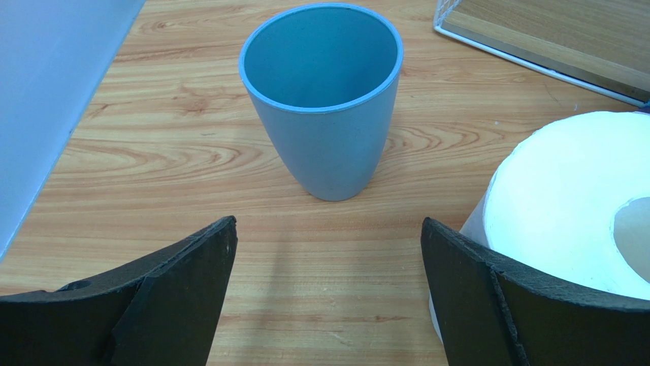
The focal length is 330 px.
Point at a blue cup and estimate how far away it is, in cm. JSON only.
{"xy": [321, 56], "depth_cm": 19.7}
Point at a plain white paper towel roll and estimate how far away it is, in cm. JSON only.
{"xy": [570, 183], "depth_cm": 11.2}
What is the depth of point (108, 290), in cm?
6.9
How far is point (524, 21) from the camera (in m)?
0.295
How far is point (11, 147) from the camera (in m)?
0.295
